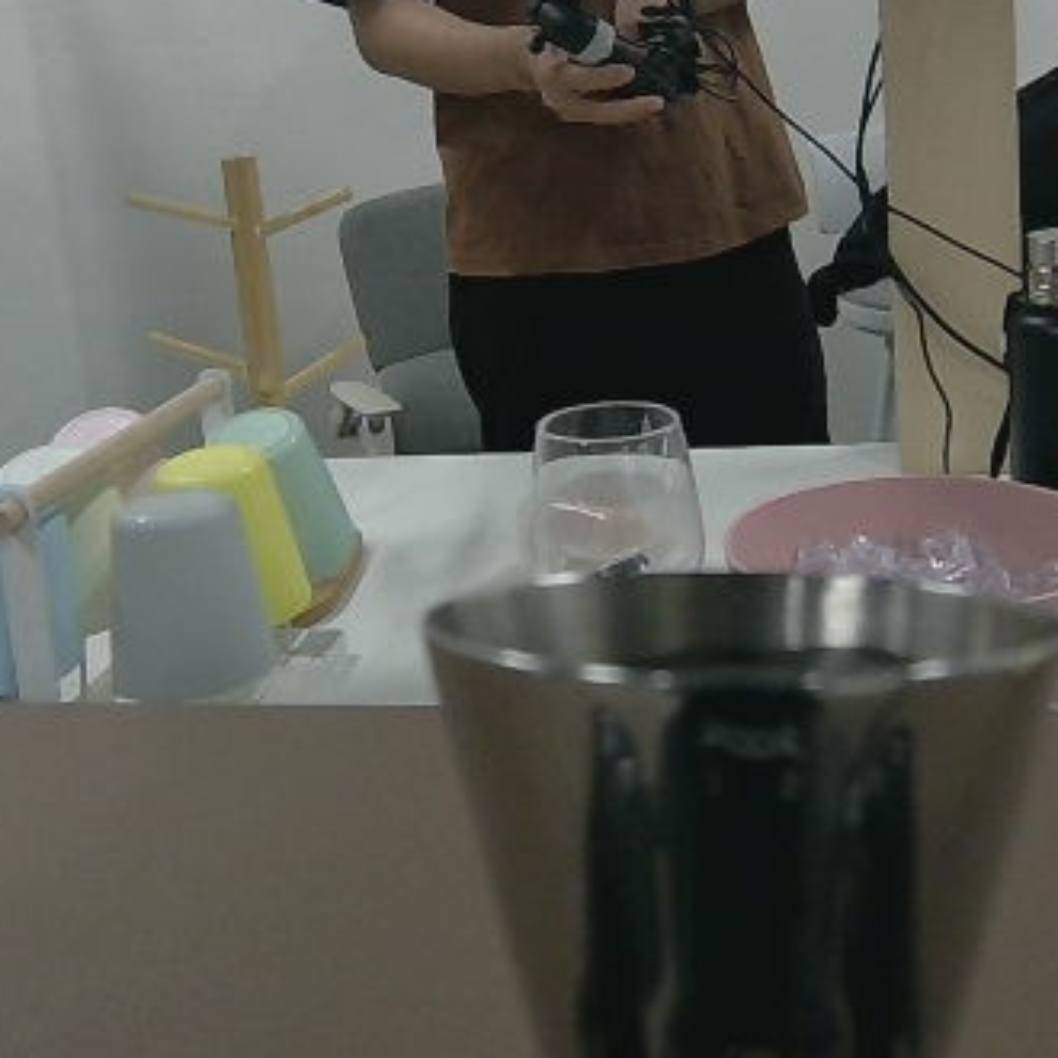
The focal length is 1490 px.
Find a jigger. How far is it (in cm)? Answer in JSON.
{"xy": [745, 780], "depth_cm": 18.7}
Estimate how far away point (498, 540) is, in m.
1.08
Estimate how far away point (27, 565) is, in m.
0.66
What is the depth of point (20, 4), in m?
2.51
